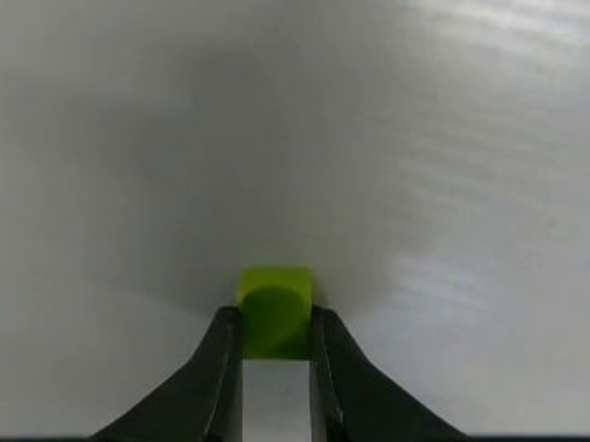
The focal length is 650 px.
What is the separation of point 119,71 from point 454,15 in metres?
0.066

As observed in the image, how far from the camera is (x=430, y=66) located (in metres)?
0.126

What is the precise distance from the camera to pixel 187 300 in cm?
15.1

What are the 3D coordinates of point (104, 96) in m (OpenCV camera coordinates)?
(-0.039, -0.025, 0.131)

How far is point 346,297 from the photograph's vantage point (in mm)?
149

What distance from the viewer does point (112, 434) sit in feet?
0.262

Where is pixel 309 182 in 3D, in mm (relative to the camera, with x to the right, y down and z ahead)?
(3, -8, 137)

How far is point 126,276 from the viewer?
149 millimetres

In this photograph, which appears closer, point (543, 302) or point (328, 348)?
point (328, 348)

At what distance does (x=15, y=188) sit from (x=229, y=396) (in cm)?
7.5

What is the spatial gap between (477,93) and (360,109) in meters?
0.023

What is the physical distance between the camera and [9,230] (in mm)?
145

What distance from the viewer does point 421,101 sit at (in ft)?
0.422

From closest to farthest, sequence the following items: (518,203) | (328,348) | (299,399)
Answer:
1. (328,348)
2. (518,203)
3. (299,399)

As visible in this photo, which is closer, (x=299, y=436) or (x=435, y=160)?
(x=435, y=160)

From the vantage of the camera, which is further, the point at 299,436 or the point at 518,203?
the point at 299,436

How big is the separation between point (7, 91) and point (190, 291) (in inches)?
2.27

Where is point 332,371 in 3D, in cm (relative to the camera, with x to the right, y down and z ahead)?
(0.6, 2.4, 10.3)

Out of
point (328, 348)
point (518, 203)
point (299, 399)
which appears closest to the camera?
point (328, 348)

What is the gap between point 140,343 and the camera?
0.515ft

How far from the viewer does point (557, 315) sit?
0.148m

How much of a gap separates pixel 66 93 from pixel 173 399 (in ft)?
0.233

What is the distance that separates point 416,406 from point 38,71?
9.7cm
